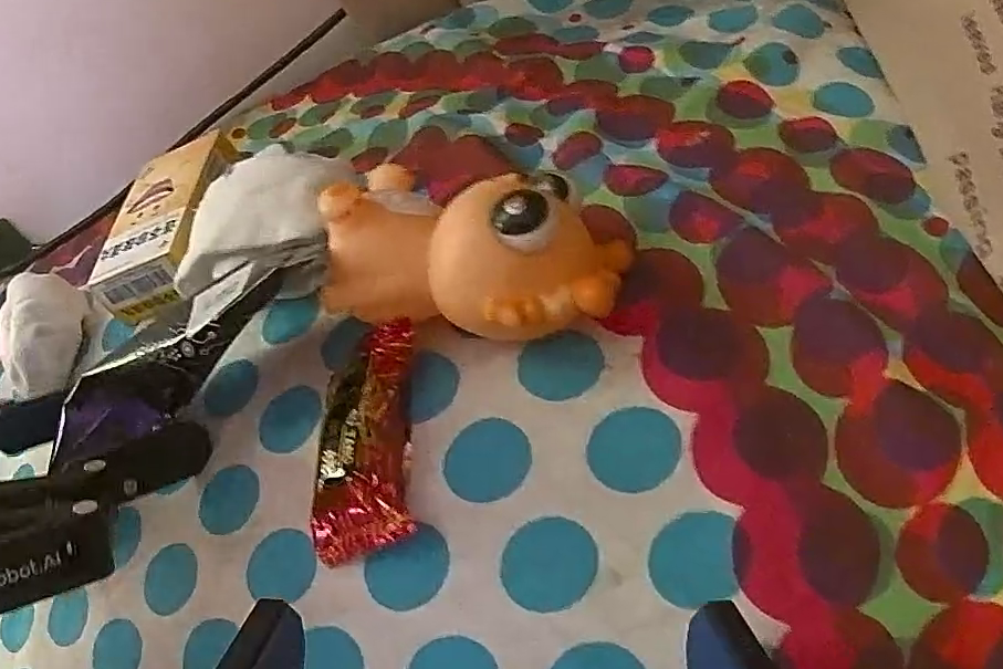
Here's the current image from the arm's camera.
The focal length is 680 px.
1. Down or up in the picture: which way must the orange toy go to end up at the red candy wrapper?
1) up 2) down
2) down
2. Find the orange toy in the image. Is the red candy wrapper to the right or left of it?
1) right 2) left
2) left
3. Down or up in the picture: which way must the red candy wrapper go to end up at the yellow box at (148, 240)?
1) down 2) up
2) up
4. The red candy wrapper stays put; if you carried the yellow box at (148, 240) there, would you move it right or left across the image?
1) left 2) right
2) right
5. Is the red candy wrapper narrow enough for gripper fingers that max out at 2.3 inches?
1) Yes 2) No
1) Yes
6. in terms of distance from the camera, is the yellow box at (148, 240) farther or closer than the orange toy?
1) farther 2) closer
1) farther
